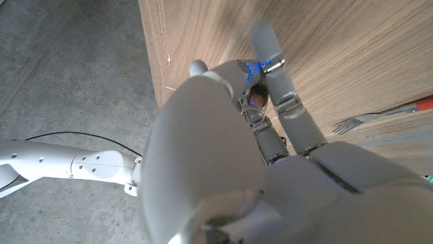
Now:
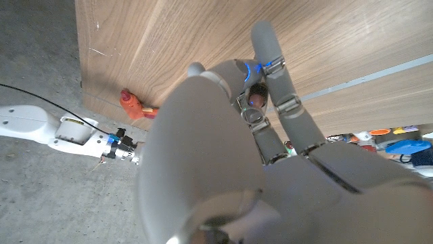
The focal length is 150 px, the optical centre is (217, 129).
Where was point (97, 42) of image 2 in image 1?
[170, 78]
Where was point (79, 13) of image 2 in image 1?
[150, 50]
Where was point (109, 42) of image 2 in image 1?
[181, 75]
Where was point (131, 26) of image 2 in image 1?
[207, 47]
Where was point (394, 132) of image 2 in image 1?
out of view
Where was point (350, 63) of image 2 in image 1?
out of view
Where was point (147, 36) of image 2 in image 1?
[228, 55]
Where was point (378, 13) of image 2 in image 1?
out of view
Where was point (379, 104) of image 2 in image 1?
out of view
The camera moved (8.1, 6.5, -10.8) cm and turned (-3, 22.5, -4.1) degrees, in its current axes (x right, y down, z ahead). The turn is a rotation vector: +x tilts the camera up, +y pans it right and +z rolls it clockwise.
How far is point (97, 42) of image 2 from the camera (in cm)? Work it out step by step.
Same point in image 1: (170, 78)
Lens distortion: small, but non-square pixels can throw off triangulation
Estimated depth ≈ 33.2 cm
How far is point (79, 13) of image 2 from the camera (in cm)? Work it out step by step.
Same point in image 1: (150, 50)
Lens distortion: small, but non-square pixels can throw off triangulation
Estimated depth ≈ 27.6 cm
